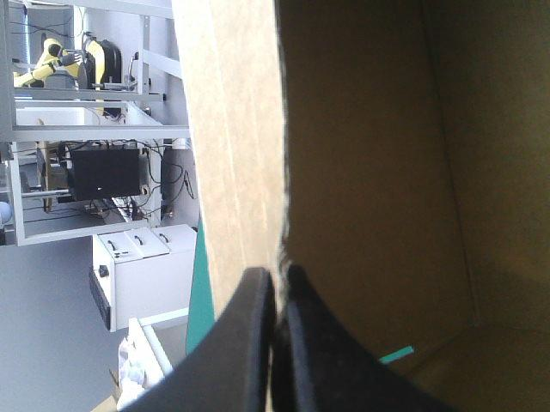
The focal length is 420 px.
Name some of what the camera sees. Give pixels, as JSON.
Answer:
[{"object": "board", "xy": [241, 154]}]

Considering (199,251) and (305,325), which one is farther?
(199,251)

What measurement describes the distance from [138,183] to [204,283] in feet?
13.197

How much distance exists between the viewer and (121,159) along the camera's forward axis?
434.9 cm

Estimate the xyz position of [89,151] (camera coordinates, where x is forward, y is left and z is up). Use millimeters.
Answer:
(4123, 1750, 323)

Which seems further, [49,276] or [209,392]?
[49,276]

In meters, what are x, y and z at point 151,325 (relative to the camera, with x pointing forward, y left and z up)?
(2.474, 0.693, -0.817)

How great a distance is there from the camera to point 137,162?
447.2 cm

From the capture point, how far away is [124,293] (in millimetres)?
3047

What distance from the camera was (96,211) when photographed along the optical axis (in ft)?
17.809

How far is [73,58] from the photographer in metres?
5.223

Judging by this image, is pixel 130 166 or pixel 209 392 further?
pixel 130 166

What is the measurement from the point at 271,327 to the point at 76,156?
435.7cm

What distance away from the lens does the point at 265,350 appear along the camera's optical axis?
0.289ft

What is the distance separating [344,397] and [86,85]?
18.731ft

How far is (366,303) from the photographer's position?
0.197 m

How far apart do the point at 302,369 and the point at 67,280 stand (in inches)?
182.90

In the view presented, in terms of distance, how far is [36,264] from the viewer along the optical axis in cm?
430.0
